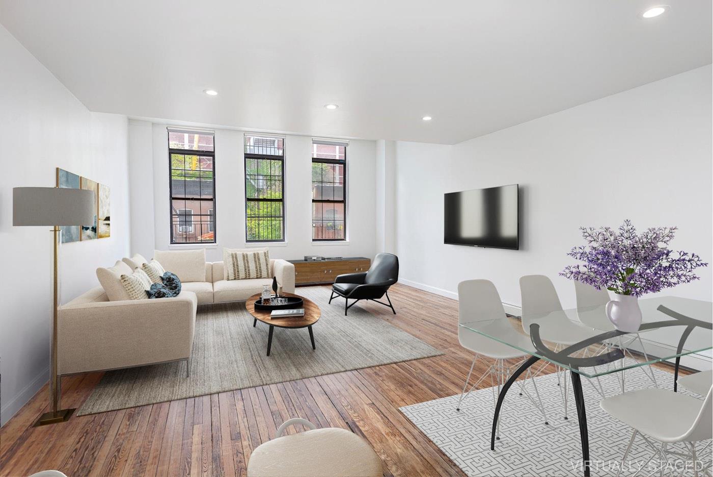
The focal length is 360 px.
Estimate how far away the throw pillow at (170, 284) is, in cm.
419.5
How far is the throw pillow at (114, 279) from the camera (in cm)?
304.7
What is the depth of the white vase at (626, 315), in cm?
198.4
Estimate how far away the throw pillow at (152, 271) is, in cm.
423.0
